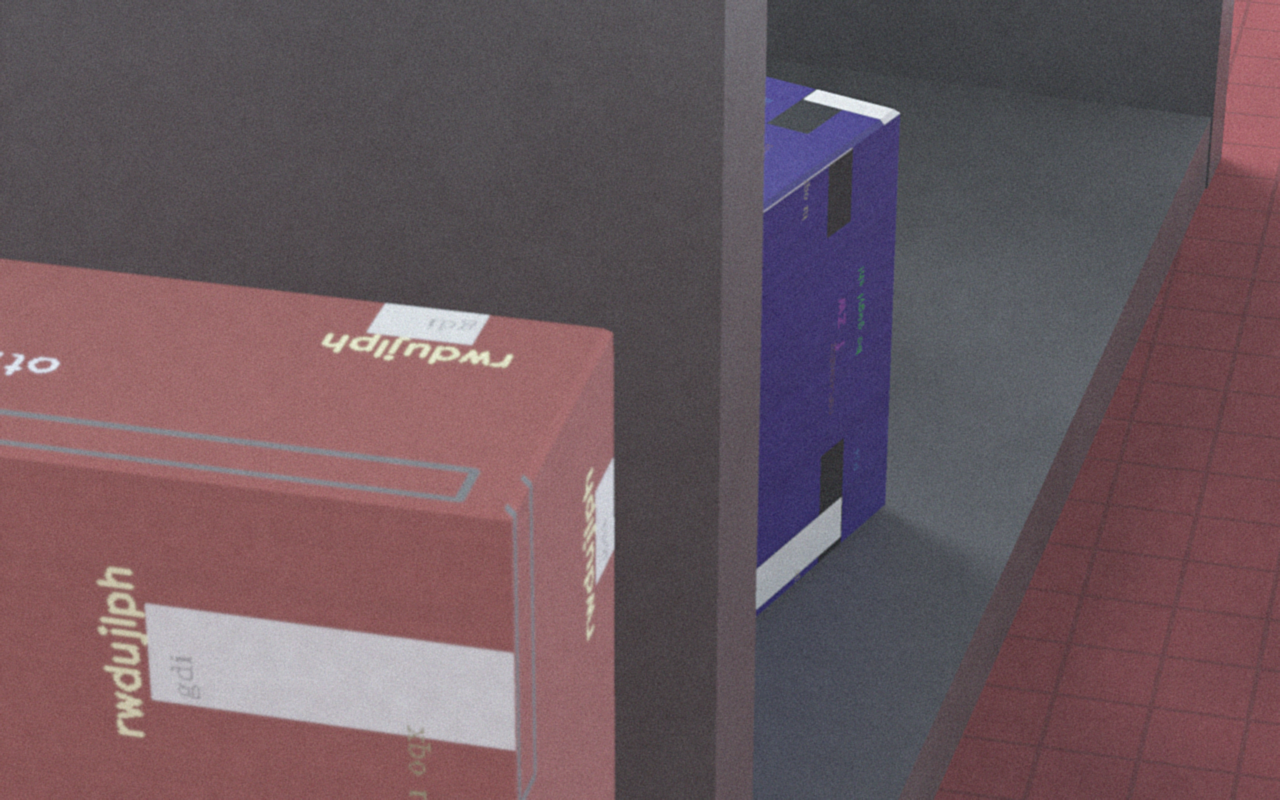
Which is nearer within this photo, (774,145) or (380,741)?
(380,741)

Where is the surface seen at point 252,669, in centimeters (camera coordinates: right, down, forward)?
(-3.5, 2.4, 33.9)

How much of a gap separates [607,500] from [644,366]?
0.074 m

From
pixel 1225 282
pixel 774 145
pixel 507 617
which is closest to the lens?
pixel 507 617

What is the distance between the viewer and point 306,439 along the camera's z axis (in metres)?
0.335

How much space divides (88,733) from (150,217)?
0.370 feet

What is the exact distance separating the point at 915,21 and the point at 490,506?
1.625 ft

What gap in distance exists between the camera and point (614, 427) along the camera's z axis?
0.439 metres

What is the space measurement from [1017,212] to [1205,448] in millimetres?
75

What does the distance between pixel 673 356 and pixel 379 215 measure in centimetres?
3.8

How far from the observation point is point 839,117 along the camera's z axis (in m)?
0.613

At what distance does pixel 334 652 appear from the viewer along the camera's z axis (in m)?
0.335

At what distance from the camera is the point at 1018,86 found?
31.74 inches

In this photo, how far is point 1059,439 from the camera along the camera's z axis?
0.674 m

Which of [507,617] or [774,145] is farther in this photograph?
[774,145]

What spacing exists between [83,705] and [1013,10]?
484 mm

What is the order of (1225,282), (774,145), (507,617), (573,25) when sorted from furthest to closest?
1. (1225,282)
2. (774,145)
3. (573,25)
4. (507,617)

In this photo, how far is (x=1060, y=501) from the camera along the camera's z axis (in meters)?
0.682

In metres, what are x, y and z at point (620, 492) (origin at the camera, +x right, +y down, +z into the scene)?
(-0.002, 0.011, 0.443)

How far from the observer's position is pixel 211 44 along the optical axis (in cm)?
43.2

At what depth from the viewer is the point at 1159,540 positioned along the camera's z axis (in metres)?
0.676

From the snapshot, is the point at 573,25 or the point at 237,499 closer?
the point at 237,499

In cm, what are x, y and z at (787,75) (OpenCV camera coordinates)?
(3.2, -7.0, 81.4)
